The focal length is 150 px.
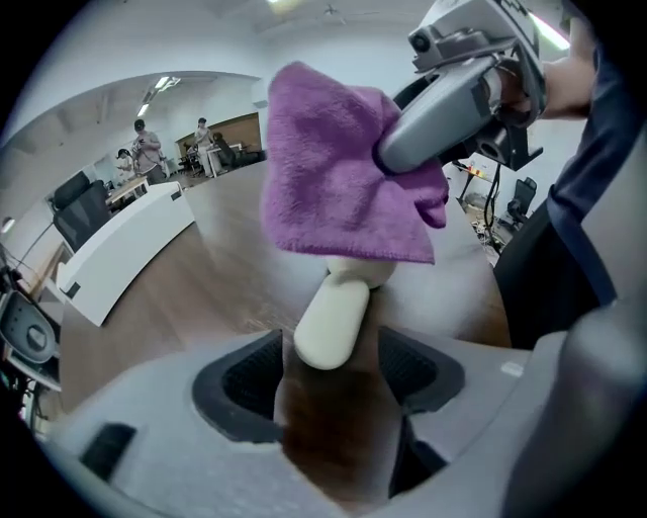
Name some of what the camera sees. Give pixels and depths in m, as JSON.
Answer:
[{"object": "fan", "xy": [331, 324], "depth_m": 0.097}]

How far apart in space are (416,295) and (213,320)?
0.203 m

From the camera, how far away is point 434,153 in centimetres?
8.1

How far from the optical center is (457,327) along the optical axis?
4.70 inches

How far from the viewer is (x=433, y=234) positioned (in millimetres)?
236

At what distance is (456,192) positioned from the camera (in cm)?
216.3

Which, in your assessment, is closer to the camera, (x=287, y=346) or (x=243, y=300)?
(x=287, y=346)

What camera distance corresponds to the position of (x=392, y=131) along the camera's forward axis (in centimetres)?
8.2

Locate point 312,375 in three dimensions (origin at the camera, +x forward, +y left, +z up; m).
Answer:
(0.095, 0.012, -0.088)

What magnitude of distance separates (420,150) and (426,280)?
5.51 inches

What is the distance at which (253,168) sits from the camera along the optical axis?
520mm

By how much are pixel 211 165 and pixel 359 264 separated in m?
4.270

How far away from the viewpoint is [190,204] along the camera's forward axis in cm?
29.2

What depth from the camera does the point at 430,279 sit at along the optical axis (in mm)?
163

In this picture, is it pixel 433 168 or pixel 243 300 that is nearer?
pixel 433 168

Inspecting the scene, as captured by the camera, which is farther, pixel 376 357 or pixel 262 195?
pixel 262 195

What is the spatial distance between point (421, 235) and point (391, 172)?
5.1 cm

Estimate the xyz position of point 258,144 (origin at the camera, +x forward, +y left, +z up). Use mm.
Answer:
(3150, 1802, 2830)
